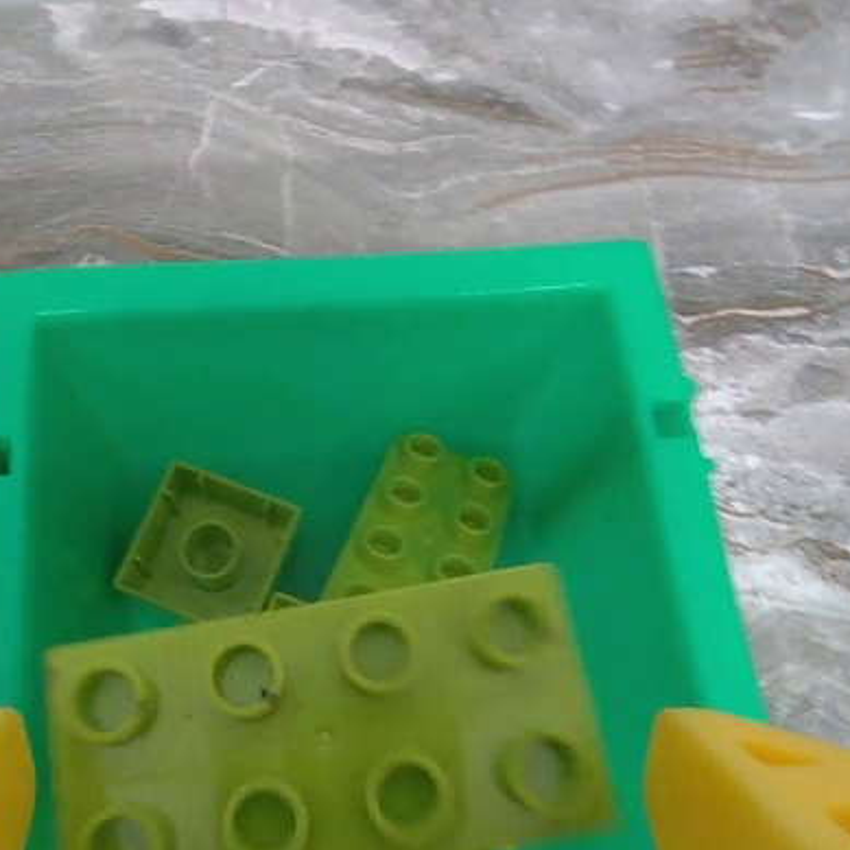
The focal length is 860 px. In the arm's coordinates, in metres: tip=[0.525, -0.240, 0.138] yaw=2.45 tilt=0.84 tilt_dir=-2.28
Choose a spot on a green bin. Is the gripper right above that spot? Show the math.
Green bin: pixel (315, 289)
Where the gripper would land: (325, 775)
Error right in the picture ≈ -0.003 m
Error up in the picture ≈ 0.078 m
Picture right, in the arm's axes = (cos(yaw), sin(yaw)) = (cos(2.45), sin(2.45)) = (-0.770, 0.638)
Picture up, in the arm's axes = (-sin(yaw), cos(yaw)) = (-0.638, -0.770)
Move = error right × picture right + error up × picture up = -0.003 × (-0.770, 0.638) + 0.078 × (-0.638, -0.770) = (-0.047, -0.062) m
Target = tip + move = (0.525, -0.240) + (-0.047, -0.062) = (0.478, -0.302) m
Length of the move = √((-0.047)² + (-0.062)²) = 0.078 m
Lined up (within 0.02 m)? 0.078 ≥ 0.02, so no
